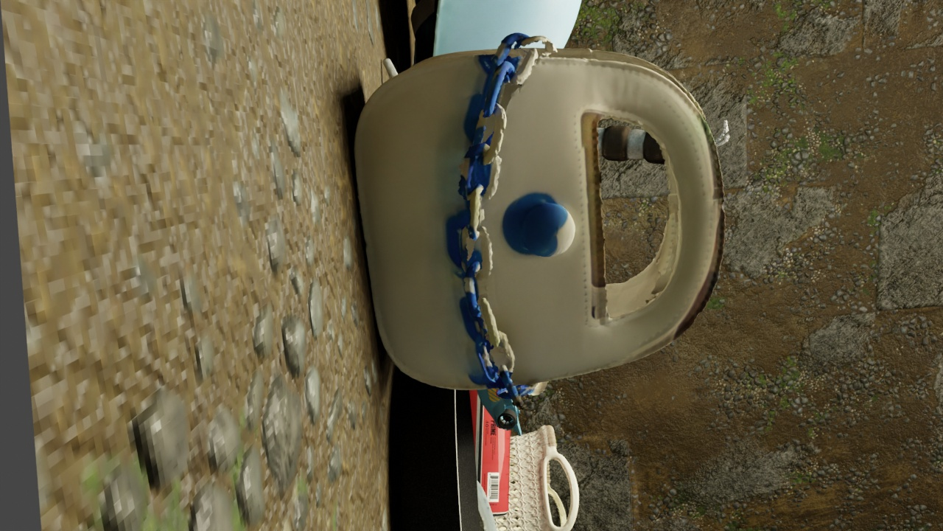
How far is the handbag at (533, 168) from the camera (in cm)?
37.4
